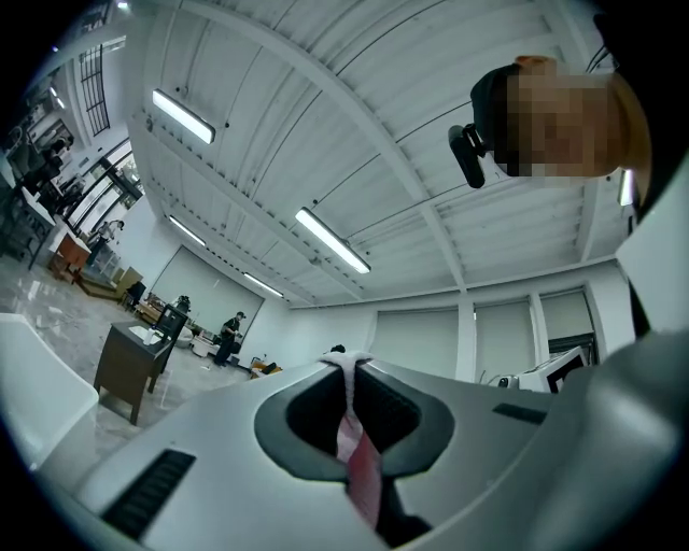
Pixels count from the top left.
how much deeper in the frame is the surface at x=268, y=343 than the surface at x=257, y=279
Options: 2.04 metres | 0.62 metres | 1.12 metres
1.12 metres
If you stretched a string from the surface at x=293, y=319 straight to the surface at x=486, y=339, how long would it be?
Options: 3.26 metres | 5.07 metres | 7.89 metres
5.07 metres
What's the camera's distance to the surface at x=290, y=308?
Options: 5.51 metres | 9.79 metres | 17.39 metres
5.51 metres
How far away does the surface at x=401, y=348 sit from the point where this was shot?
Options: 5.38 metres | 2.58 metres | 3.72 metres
2.58 metres
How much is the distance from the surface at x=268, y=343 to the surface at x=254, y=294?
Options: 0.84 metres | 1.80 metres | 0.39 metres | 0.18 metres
1.80 metres
